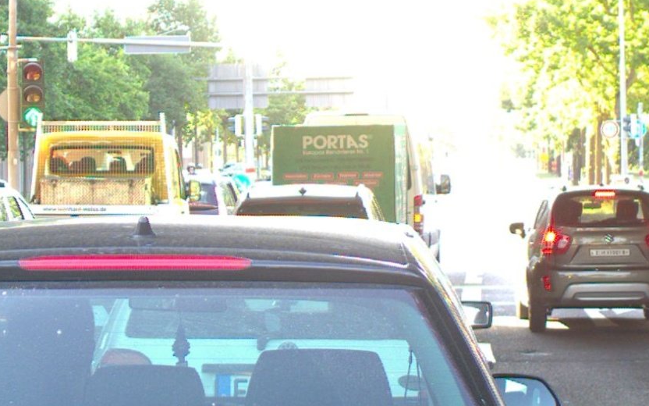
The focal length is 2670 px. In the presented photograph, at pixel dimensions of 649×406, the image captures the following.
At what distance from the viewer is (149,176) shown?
3594 cm

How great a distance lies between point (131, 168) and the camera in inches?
1416

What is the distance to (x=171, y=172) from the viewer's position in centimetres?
3605

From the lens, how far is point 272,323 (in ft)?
15.3
